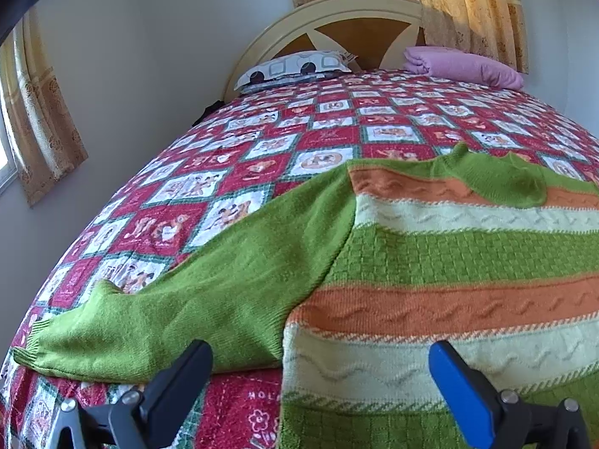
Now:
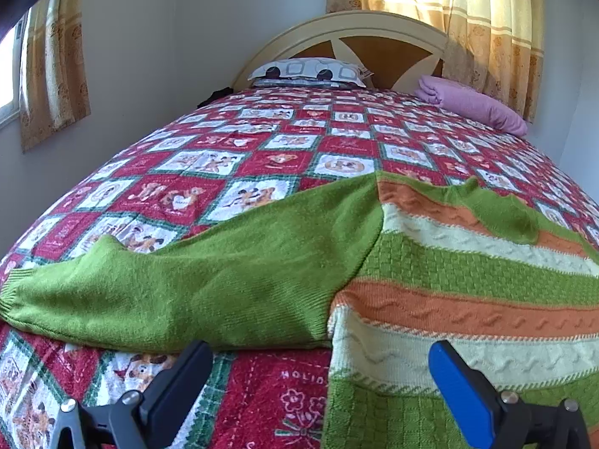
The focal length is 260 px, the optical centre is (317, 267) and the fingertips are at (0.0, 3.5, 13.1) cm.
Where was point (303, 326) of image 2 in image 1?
[261, 347]
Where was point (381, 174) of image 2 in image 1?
[352, 163]
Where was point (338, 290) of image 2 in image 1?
[296, 305]
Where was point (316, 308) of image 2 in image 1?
[271, 328]
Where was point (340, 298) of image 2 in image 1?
[294, 315]
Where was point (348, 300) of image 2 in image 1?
[304, 315]
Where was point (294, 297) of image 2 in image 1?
[252, 319]
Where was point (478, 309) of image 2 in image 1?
[471, 300]
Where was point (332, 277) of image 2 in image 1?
[292, 290]
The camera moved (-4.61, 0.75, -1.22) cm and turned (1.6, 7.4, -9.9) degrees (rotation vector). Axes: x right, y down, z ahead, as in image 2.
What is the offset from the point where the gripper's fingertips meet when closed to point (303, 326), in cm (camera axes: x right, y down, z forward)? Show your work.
Same point in image 1: (261, 347)
Lens distortion: small
Without the rotation = (261, 347) rotated by (-1.6, -7.4, 9.9) degrees = (210, 344)
Parallax in x = 210 - 303 = -93 px
Pixels from centre = 210 - 317 = -107 px
Depth = (focal length * move right - pixels from centre * move ahead) / parallax = (260 * (-4.61) - (-107) * (-1.22)) / (-93) = (-1198.6 - 130.54) / (-93) = -1329.14 / (-93) = 14.3 cm
Right of the camera = (x - centre x) * depth / focal length = (303 - 317) * 14.3 / 260 = -0.8 cm
Down from the camera = (y - centre y) * depth / focal length = (326 - 267) * 14.3 / 260 = 3.2 cm
From the fingertips = (right, down, depth) - fingertips = (-0.8, 3.2, 14.3) - (0.0, 3.5, 13.1) = (-0.8, -0.3, 1.2) cm
Is that point where the fingertips would close? maybe
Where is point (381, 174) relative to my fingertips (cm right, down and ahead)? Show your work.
Same point in image 1: (352, 163)
Lens distortion: small
Without the rotation = (352, 163) rotated by (-1.6, -7.4, 9.9) degrees = (334, 177)
Parallax in x = 334 - 381 = -47 px
Pixels from centre = 334 - 317 = 17 px
Depth = (focal length * move right - pixels from centre * move ahead) / parallax = (260 * (-4.61) - 17 * (-1.22)) / (-47) = (-1198.6 - (-20.74)) / (-47) = -1177.86 / (-47) = 25.1 cm
Right of the camera ~ 6.6 cm
Down from the camera ~ -9.6 cm
From the fingertips = (right, down, depth) - fingertips = (6.6, -9.6, 25.1) - (0.0, 3.5, 13.1) = (6.6, -13.1, 12.0) cm
Is that point where the fingertips would close? no
